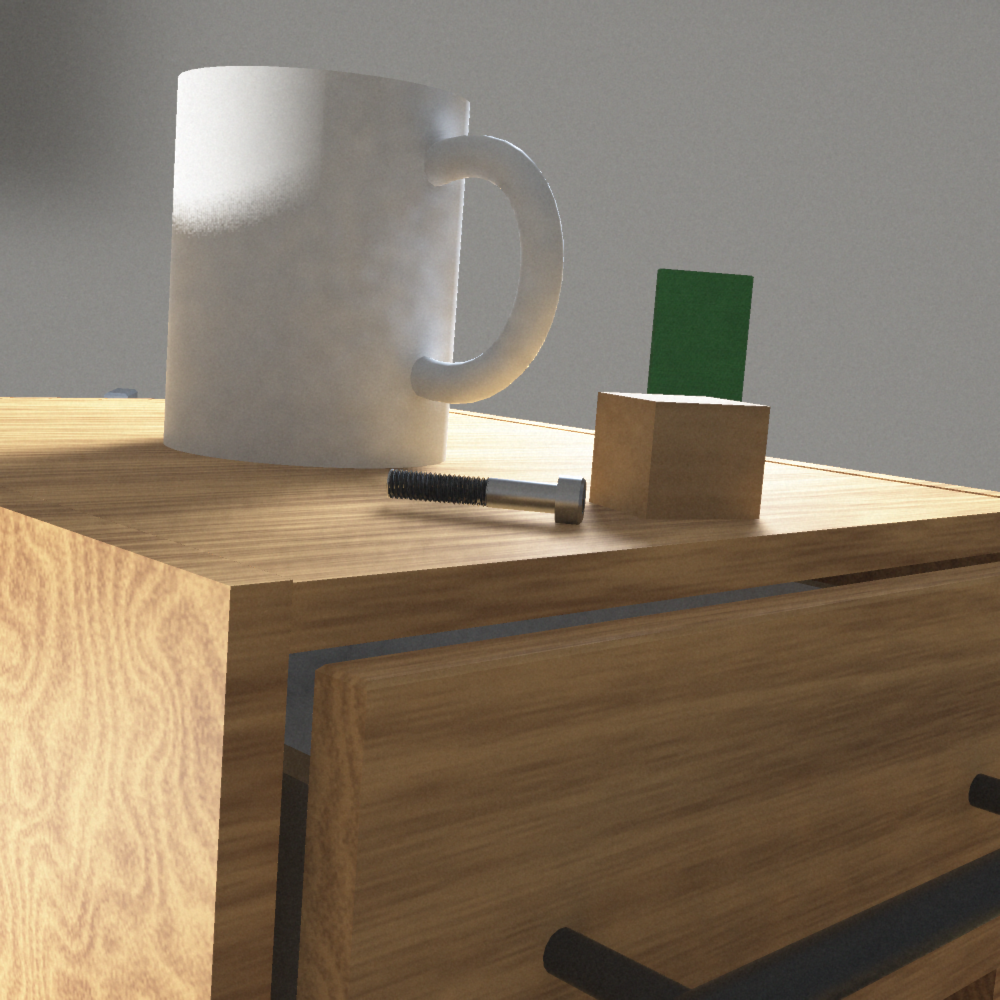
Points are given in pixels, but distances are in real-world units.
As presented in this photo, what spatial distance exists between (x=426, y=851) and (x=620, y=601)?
0.06m

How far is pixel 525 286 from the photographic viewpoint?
0.32 metres

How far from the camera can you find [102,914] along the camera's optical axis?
0.711 ft

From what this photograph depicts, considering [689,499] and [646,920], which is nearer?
[646,920]

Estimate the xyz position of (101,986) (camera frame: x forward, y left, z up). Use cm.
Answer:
(21.8, 6.2, -7.6)

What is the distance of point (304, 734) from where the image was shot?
493 millimetres

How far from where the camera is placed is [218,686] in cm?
19.0

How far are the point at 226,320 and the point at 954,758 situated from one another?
0.20 meters

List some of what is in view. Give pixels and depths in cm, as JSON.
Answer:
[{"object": "block", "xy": [679, 456], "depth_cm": 28.4}, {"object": "bolt", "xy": [494, 493], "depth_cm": 26.7}]

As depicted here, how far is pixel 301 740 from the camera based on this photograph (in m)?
0.49

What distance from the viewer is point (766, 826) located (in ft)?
0.87

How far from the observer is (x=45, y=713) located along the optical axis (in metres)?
0.23

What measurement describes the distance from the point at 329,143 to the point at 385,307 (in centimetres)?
4.0

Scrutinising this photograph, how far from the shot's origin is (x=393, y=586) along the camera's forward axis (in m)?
0.21

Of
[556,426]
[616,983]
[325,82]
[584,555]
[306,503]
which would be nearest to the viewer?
[616,983]

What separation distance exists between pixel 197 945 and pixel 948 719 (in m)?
0.18

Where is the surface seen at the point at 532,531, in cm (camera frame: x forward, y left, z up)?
(25.6, -0.6, -0.6)

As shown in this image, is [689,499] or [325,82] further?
[325,82]
